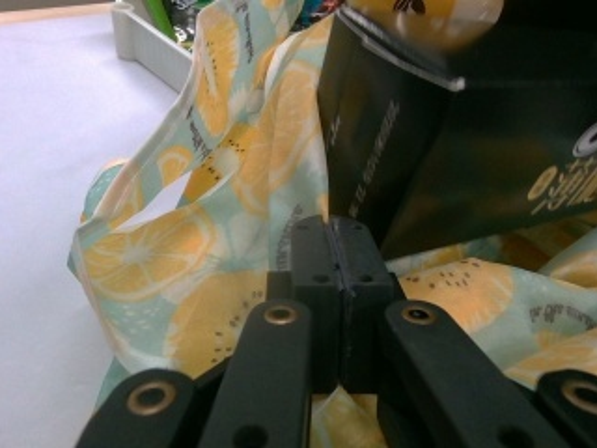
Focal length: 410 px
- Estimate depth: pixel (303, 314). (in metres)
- 0.070 metres
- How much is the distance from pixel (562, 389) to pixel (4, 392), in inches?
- 6.4 inches
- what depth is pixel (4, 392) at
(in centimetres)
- 13.6 centimetres
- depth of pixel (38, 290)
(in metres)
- 0.165 metres
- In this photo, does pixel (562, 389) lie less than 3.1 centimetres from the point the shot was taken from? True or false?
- false
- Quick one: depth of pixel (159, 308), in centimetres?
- 12.0 centimetres
